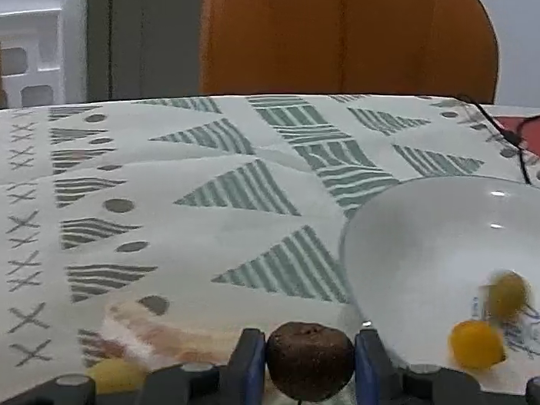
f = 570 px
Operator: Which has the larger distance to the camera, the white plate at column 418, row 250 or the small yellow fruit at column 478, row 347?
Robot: The white plate.
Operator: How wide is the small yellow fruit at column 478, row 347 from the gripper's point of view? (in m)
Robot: Approx. 0.025 m.
